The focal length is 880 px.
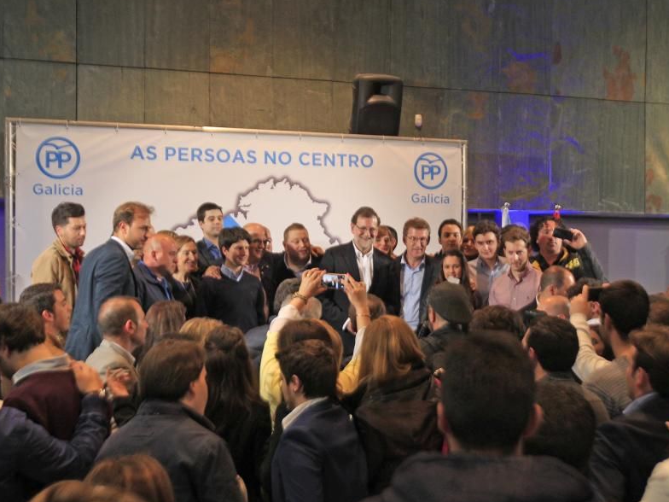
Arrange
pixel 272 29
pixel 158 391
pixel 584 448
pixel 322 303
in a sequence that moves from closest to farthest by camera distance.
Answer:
1. pixel 584 448
2. pixel 158 391
3. pixel 322 303
4. pixel 272 29

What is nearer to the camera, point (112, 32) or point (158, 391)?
point (158, 391)

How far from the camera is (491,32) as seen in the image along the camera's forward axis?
8784 mm

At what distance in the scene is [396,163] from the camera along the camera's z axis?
7639mm

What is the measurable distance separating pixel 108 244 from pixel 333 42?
4447mm

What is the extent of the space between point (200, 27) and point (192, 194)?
6.10 ft

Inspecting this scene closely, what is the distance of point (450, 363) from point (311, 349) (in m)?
1.18

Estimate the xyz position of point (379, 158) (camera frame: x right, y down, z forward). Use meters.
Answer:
(0.39, -0.81, 7.62)

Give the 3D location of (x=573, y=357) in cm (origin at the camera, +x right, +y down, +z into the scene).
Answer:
(79, 35, 287)

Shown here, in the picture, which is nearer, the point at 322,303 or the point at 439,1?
the point at 322,303

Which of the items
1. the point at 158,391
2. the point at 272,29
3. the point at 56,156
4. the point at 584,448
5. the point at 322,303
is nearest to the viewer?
the point at 584,448

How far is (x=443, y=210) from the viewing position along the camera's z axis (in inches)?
303

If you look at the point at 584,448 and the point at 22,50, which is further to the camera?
the point at 22,50

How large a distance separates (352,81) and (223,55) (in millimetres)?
1216

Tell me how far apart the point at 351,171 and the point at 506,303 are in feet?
7.56

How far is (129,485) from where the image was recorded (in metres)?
1.61

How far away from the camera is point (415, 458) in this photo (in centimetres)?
130

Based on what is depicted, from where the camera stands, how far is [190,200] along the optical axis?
280 inches

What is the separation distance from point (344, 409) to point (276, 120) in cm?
591

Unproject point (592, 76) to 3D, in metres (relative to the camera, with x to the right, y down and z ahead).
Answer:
(2.70, -1.82, 9.07)

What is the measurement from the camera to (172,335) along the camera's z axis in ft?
9.67

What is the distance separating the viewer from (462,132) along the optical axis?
8.69 metres

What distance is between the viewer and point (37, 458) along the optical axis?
2329 mm
